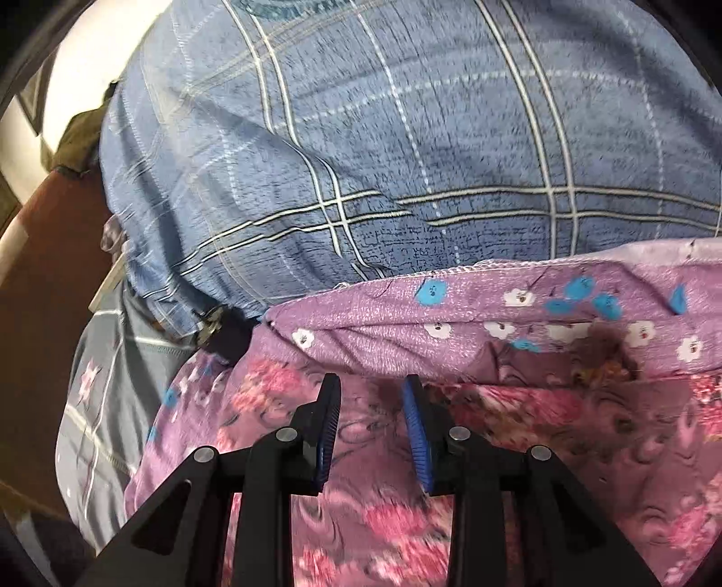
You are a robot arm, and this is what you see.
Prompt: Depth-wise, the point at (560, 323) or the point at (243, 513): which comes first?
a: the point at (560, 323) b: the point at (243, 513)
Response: b

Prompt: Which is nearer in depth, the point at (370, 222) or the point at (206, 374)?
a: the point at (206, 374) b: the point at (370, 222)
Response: b

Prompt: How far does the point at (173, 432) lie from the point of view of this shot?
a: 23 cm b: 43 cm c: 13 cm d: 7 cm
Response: a

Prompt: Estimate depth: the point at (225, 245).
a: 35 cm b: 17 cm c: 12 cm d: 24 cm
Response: d

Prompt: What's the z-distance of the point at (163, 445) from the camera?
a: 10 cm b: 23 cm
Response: b

